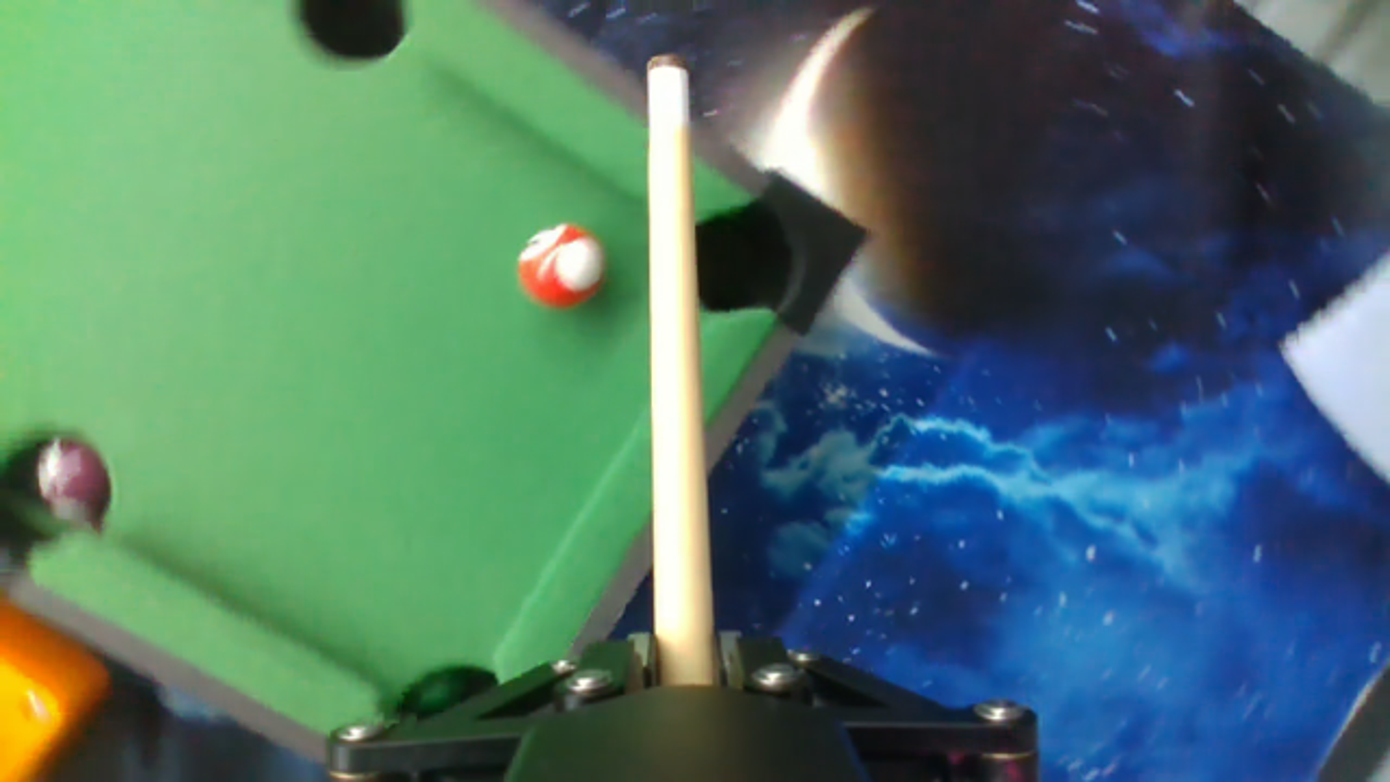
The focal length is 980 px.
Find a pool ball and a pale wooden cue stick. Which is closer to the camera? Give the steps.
Pool ball: at (561, 266), depth ~ 29.3 cm
Pale wooden cue stick: at (676, 346), depth ~ 18.4 cm
Compare the depths: 18.4 < 29.3
Answer: pale wooden cue stick
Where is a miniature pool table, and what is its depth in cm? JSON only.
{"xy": [259, 326], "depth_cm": 30.9}
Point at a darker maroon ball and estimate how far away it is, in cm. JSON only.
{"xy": [70, 478], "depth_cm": 30.9}
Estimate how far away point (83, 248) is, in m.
0.303
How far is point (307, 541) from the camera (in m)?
0.315
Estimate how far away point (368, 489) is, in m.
0.315
